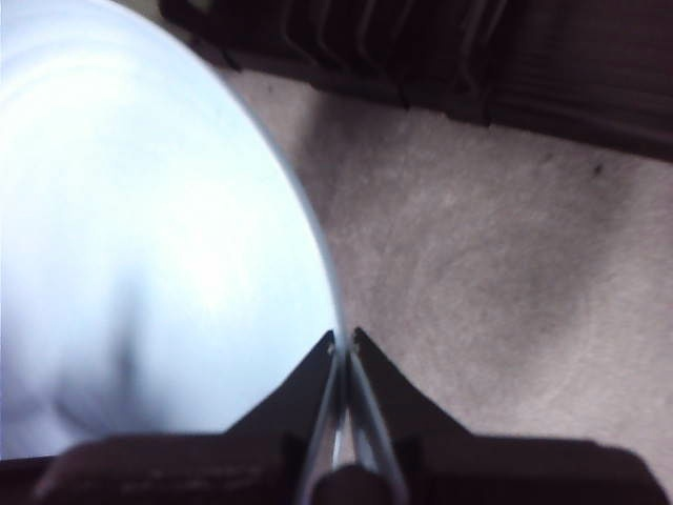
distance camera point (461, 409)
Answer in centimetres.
27.1 centimetres

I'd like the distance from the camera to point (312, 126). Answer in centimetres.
32.6 centimetres

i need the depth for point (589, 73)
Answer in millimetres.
240 millimetres

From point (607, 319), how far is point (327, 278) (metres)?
0.177 metres

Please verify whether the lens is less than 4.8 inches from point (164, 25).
no

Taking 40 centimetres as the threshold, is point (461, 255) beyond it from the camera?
no

